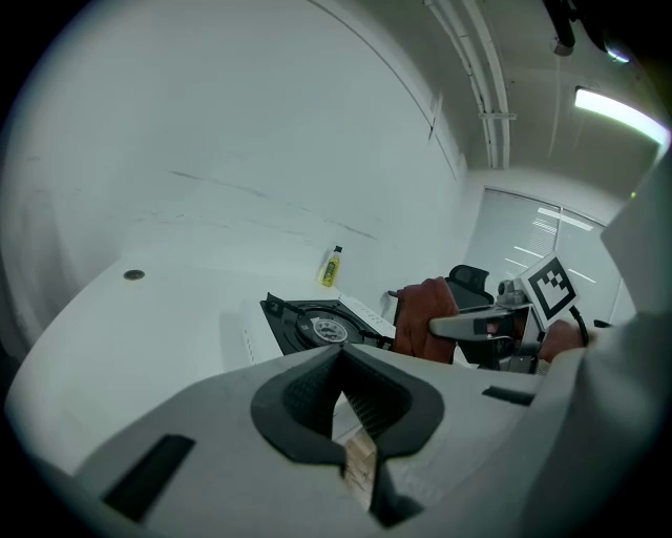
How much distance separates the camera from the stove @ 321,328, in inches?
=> 11.7 inches.
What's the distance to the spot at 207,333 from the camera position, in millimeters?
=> 257 millimeters.
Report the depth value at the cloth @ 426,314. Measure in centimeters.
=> 20.2 centimeters.
